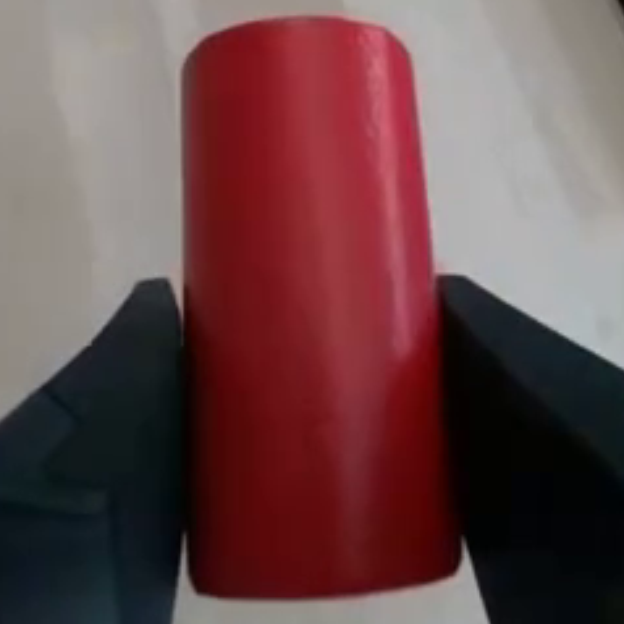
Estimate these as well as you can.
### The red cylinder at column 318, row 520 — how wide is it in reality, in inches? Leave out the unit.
1.1

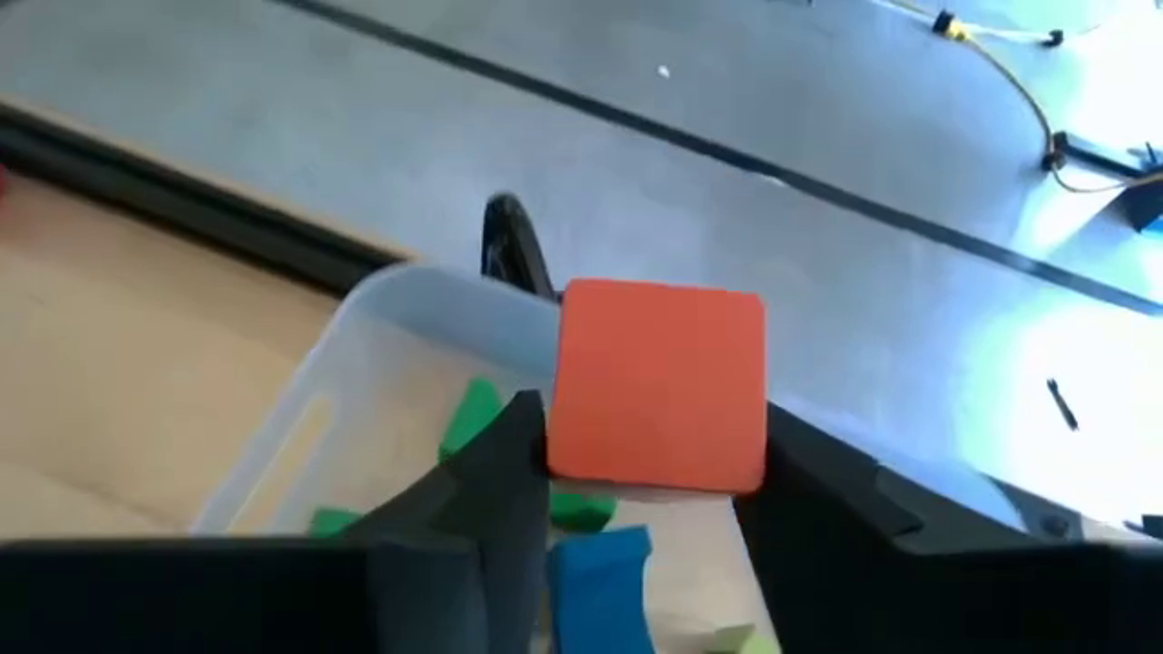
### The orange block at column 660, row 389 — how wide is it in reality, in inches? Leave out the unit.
1.2

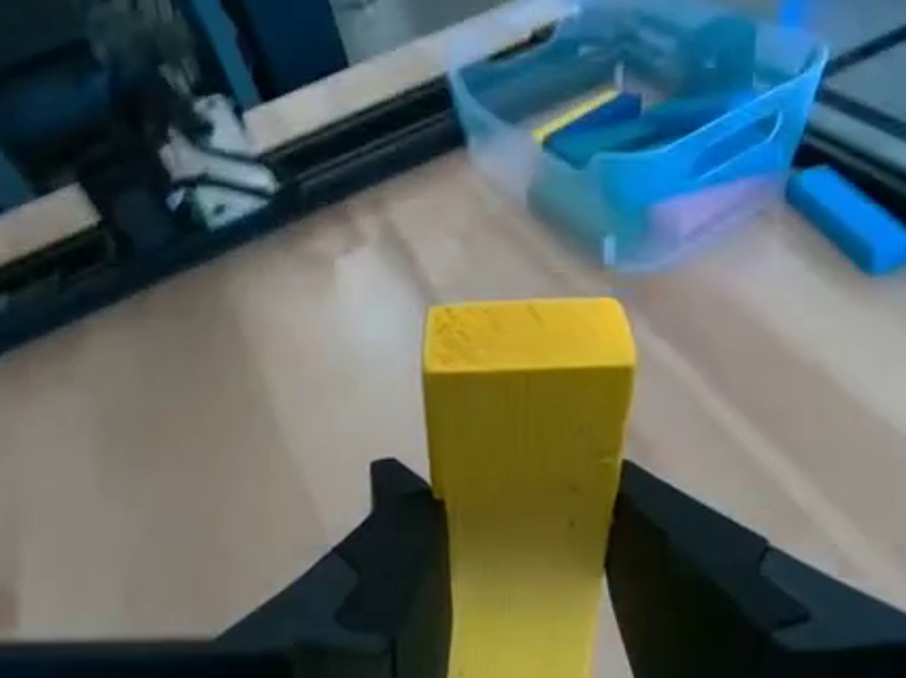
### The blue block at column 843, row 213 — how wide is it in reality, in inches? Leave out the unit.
1.2

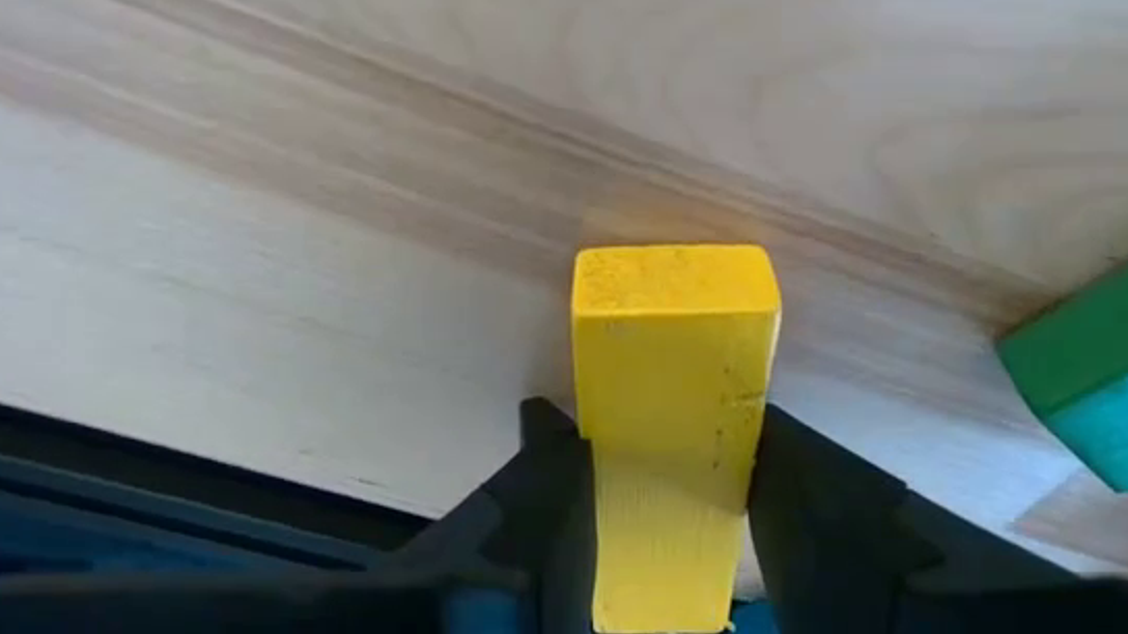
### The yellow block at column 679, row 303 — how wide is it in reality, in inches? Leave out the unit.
0.9

